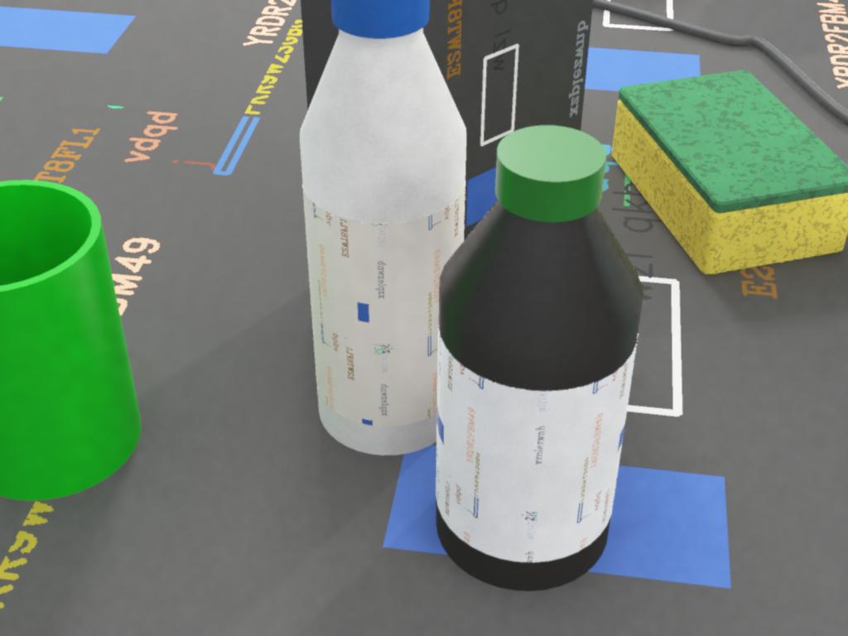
Is the bottle at (380, 224) at less than 30 inches from the camera? (Y/N) Answer: Y.
Estimate the distance between the camera and the sponge at (731, 171). Give it in inches. Answer: 21.1 inches, roughly.
dist the bottle at (380, 224) to the sponge at (731, 171) in inches? Answer: About 8.4 inches apart.
As seen in the photo, which lies farther from the camera: the point at (31, 387) or the point at (605, 212)? Answer: It would be the point at (605, 212).
Say how far the point at (405, 188) is from the point at (825, 506). Give it in inches. Answer: Just about 7.6 inches.
Is the point at (825, 506) set back farther from the camera than the point at (367, 128)? (Y/N) Answer: Y.
How much distance separates the camera from the point at (279, 582) in inches? Answer: Around 16.0 inches.
